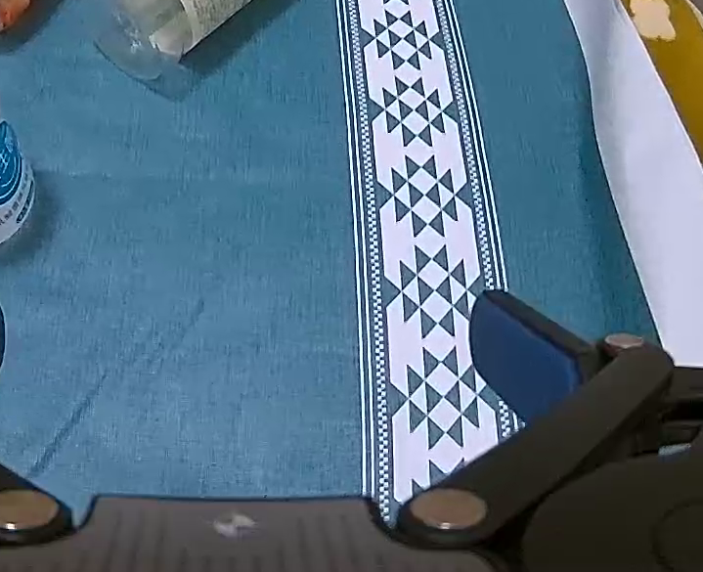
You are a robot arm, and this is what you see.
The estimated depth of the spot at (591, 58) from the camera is 375 mm.
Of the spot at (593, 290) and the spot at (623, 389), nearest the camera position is the spot at (623, 389).
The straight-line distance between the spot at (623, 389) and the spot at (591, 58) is 335 mm.
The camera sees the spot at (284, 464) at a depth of 289 mm.
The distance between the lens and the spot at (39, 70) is 346 mm.
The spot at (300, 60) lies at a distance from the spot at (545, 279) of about 170 mm.
